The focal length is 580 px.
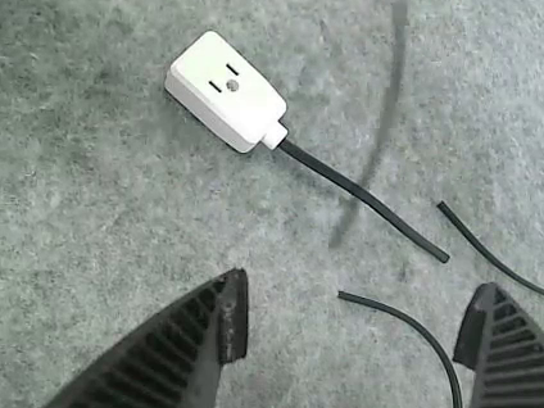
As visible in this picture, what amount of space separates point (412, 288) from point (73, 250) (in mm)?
174

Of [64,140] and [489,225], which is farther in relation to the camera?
[489,225]

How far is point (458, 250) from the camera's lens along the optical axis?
332 mm

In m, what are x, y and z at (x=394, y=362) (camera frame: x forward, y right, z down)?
(0.295, 0.063, 0.081)

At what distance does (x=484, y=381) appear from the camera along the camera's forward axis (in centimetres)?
9.4

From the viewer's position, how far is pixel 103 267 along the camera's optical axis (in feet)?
0.772

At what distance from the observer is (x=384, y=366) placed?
0.957ft

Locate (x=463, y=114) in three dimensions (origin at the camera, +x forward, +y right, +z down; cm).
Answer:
(35.7, 12.0, -5.6)

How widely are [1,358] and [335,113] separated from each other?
0.625 feet

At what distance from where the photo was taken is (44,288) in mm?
224

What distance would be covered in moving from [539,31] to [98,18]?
0.320 m

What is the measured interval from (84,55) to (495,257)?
249mm

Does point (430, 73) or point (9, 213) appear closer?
point (9, 213)

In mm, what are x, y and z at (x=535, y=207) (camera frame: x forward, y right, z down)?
(374, 173, 2)

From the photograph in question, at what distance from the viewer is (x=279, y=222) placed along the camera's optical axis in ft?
0.910

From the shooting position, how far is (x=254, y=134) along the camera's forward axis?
0.256 m

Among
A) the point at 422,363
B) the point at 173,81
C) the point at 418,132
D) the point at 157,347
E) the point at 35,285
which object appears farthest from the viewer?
the point at 418,132

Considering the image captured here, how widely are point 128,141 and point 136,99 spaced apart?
2.0 cm

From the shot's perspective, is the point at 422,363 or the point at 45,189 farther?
the point at 422,363

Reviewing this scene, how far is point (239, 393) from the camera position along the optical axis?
253 mm

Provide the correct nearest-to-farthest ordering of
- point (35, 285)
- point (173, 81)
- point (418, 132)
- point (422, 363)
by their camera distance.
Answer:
point (35, 285) < point (173, 81) < point (422, 363) < point (418, 132)

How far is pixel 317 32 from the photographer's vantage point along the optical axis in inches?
12.24

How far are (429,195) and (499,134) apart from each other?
0.082 meters
